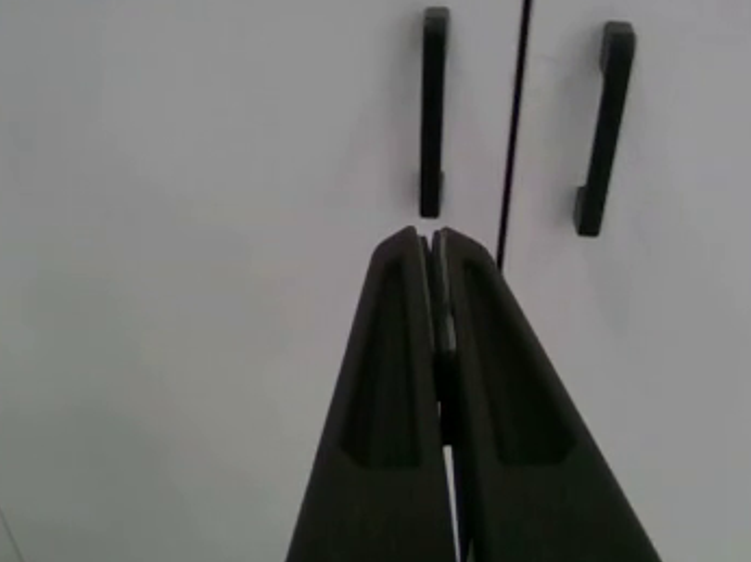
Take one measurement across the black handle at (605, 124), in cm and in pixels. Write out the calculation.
Actual size: about 10.0 cm
Opposite edges: (587, 236), (622, 22)
Size in pixels = sqrt((622 - 587)^2 + (236 - 22)^2) = 217 px
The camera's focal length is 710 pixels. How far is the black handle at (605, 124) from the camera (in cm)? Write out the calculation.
Distance = focal length * actual size / size in pixels = 710 * 10.0 / 217 = 32.7 cm
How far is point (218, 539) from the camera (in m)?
0.572
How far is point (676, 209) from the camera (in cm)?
36.0
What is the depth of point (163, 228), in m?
0.419
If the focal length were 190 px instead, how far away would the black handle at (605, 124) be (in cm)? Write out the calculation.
Distance = focal length * actual size / size in pixels = 190 * 10.0 / 217 = 8.8 cm
